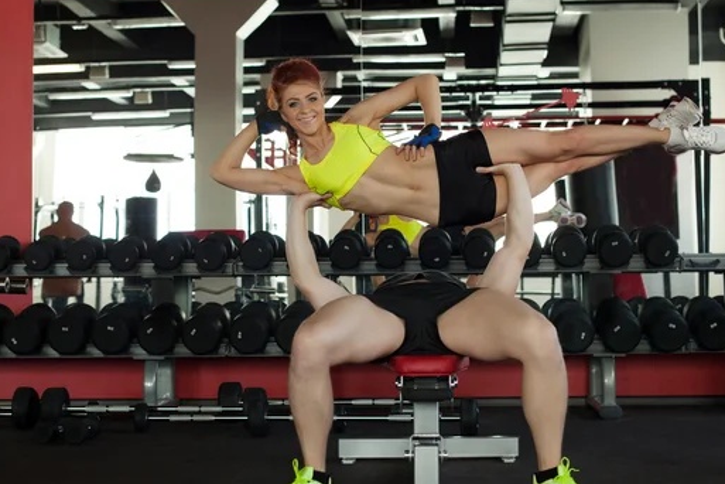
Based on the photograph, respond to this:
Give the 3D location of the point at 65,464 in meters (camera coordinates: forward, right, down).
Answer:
(3.42, -1.12, 0.84)

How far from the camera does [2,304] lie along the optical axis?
454 centimetres

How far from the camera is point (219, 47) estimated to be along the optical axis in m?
5.01

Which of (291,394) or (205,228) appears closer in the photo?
(291,394)

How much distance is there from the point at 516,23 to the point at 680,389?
2.18 m

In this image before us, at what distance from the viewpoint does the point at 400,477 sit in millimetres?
3097

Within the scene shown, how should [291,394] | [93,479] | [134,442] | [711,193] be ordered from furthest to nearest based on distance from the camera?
1. [711,193]
2. [134,442]
3. [93,479]
4. [291,394]

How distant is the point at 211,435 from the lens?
411 cm

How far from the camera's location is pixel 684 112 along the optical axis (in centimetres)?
285

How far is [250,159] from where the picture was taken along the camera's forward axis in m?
5.00

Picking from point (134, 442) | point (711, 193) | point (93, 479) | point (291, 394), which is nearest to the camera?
point (291, 394)

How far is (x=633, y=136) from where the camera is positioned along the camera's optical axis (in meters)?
2.77

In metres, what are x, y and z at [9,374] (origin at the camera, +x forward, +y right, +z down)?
(4.97, -1.93, 0.72)

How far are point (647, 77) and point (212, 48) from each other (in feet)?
7.84

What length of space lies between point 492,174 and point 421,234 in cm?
163

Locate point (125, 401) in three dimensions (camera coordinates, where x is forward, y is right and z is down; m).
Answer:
(4.91, -1.29, 0.86)

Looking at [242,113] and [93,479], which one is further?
[242,113]

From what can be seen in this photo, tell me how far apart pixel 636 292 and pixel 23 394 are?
10.6ft

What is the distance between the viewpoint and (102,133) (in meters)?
5.09

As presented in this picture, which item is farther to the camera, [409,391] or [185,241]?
[185,241]

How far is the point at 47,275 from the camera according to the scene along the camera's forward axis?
452cm

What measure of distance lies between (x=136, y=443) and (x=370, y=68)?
2.37 m

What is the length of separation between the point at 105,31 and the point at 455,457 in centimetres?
326
